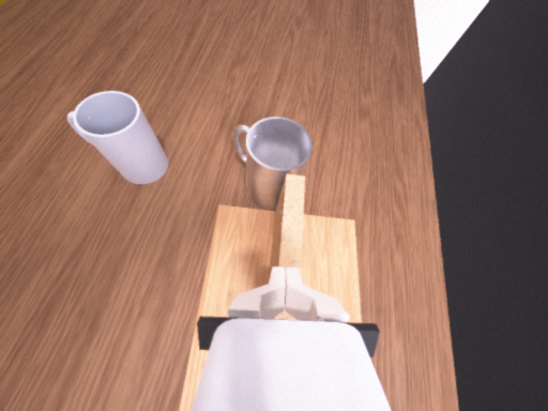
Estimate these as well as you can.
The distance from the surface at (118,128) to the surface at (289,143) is 10 in.
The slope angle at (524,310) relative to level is 90°.
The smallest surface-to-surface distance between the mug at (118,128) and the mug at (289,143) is 4 in.
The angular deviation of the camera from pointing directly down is 24°.
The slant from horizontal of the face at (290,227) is 0°.
